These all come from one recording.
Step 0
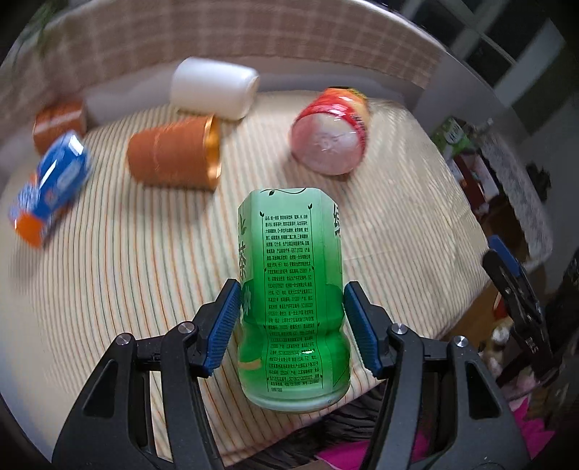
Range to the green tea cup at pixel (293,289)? 11.0 centimeters
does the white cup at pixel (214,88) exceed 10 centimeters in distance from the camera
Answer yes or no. yes
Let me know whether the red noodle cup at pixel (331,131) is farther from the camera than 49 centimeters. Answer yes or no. no
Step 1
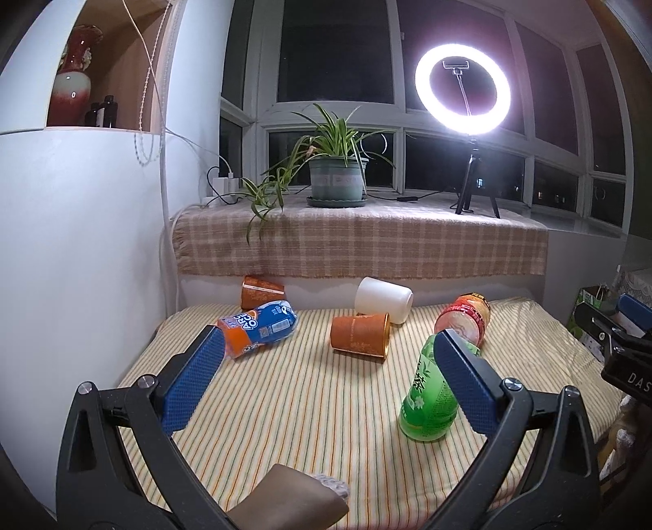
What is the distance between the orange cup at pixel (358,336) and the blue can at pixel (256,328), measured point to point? 15.2 centimeters
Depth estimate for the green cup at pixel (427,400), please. 20.3 centimeters
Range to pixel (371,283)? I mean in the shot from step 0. 22.1 centimeters
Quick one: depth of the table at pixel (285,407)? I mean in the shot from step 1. 27.1 centimeters
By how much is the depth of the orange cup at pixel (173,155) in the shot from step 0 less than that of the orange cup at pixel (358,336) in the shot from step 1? 18.9 centimeters
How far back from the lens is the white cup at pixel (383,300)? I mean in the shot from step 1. 43.8 centimeters
